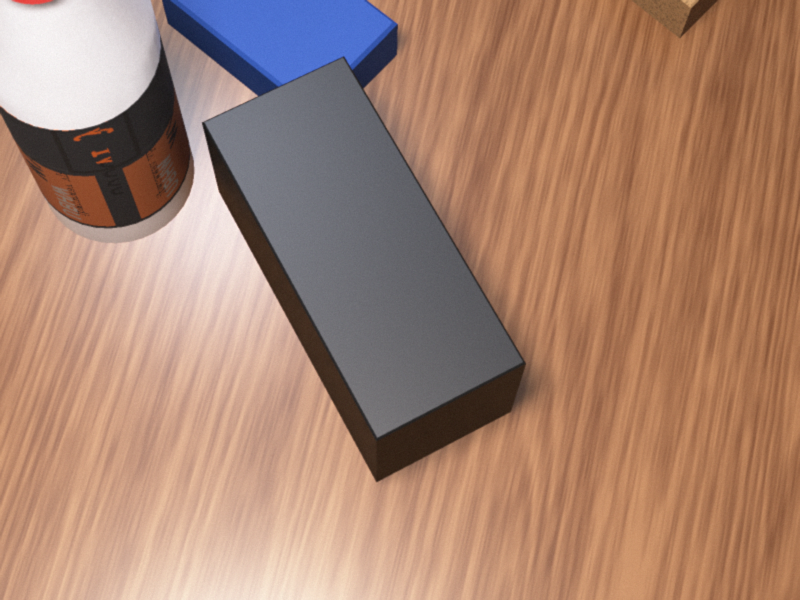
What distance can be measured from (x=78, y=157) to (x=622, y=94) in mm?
222

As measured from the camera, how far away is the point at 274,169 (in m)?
0.517

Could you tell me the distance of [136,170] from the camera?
52.2 cm

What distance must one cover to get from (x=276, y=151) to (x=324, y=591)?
6.13 inches

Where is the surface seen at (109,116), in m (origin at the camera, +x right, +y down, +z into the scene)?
(-0.093, -0.059, 0.481)

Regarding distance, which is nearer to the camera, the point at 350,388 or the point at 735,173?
the point at 350,388

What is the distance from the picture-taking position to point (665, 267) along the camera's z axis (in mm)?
572

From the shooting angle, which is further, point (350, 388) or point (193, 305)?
point (193, 305)

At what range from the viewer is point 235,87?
59.6cm

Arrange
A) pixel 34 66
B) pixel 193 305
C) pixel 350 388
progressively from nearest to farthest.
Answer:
1. pixel 34 66
2. pixel 350 388
3. pixel 193 305

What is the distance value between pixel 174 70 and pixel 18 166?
72 mm

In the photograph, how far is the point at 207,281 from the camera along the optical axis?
56.7cm

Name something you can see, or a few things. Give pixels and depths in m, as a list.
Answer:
- box (363,268): 0.505 m

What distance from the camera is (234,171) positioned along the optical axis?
1.693ft

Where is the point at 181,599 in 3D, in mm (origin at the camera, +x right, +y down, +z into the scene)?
(-77, 106, 527)

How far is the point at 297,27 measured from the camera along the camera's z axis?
0.574m

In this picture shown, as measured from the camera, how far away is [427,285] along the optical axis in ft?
1.650

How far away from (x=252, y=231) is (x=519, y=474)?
0.429ft
